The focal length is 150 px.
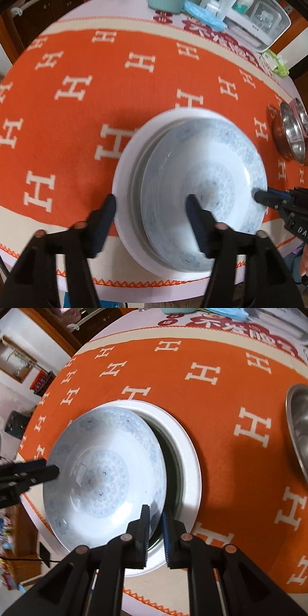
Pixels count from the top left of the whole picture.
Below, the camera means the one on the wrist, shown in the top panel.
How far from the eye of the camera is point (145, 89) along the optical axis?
19.5cm

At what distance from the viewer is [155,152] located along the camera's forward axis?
0.438 ft

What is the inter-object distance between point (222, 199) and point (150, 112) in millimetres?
146

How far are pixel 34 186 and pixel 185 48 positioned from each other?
358mm

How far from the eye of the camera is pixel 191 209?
100 millimetres

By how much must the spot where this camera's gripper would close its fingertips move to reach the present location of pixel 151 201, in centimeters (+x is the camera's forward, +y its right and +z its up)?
(0.5, 0.3, -0.5)

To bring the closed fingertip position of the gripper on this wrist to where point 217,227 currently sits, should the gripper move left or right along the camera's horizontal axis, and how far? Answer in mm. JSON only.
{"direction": "right", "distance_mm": 43}

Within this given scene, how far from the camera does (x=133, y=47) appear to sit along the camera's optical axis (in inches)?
8.47

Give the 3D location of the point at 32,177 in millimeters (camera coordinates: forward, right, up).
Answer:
(130, -149, -27)

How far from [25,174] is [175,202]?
0.614 ft

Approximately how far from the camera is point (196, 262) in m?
0.125

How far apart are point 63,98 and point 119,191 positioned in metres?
0.149

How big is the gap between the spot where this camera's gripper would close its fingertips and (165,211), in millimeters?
31

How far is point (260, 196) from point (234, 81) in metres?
0.243

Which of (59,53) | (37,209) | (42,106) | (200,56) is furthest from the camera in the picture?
(200,56)

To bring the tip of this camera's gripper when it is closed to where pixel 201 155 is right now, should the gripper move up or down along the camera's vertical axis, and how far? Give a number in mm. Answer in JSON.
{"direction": "up", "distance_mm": 39}

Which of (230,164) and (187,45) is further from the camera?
(187,45)

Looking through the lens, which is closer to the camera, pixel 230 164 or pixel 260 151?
pixel 230 164

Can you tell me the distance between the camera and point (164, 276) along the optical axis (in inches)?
4.83

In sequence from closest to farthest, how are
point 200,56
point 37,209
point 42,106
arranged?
point 37,209 → point 42,106 → point 200,56

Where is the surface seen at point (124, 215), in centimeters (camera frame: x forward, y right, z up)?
(13.2, -2.9, -6.0)

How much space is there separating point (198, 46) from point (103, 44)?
21.4cm

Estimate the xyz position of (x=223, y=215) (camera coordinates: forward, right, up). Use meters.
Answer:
(0.160, 0.089, -0.078)

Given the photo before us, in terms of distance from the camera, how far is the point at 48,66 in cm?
16.9

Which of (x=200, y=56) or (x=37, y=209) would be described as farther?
(x=200, y=56)

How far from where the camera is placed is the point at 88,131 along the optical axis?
0.530 ft

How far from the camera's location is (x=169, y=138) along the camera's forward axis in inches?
5.67
